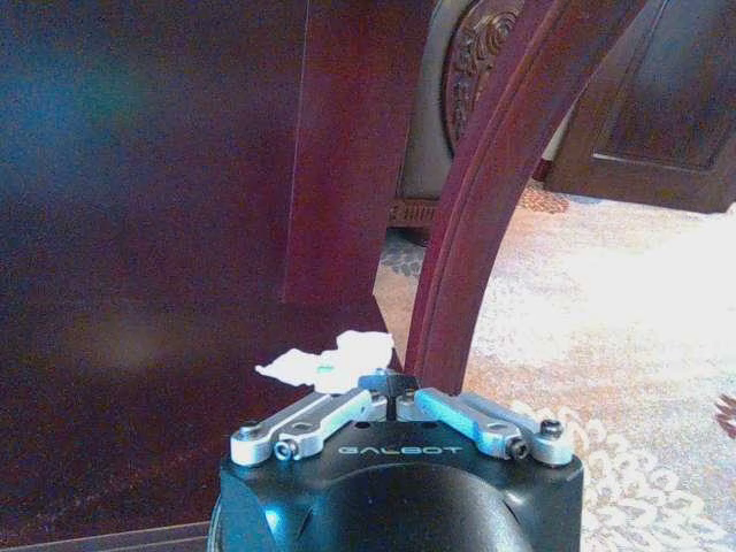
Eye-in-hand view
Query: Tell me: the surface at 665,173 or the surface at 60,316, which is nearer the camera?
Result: surface at 60,316
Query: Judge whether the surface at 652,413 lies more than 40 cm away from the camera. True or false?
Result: true
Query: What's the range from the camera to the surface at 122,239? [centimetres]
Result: 73.7
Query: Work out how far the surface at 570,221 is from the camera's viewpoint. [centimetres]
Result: 162.7
